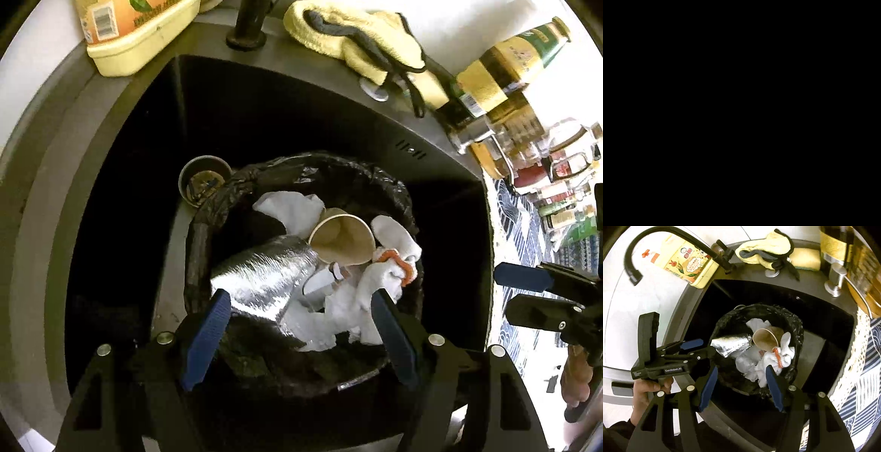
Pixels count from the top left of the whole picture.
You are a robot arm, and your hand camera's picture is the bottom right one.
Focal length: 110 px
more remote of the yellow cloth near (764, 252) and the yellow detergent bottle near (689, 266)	yellow detergent bottle
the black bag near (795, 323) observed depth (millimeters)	213
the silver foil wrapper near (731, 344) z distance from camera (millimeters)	295
